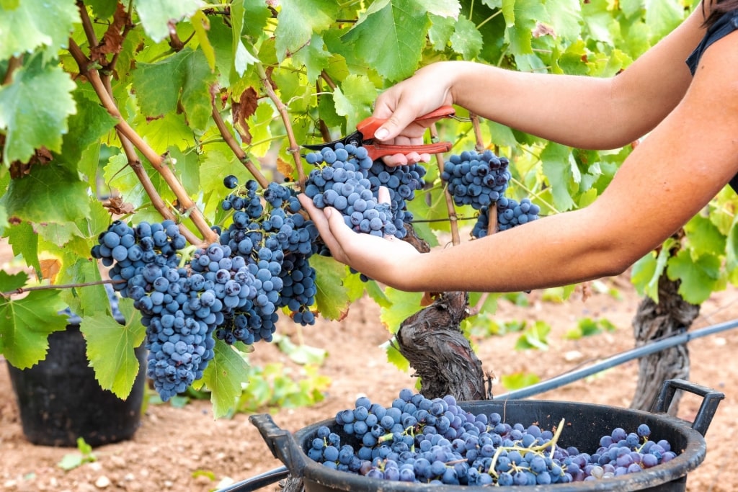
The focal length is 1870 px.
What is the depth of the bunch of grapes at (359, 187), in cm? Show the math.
Edges: (305, 157), (414, 197)
True span ≈ 14.5 cm
Apparent span = √((414 - 305)² + (197 - 157)²) = 116 px
Distance from the camera = focal length × true span / apparent span = 1870 × 14.5 / 116 = 233.8 cm
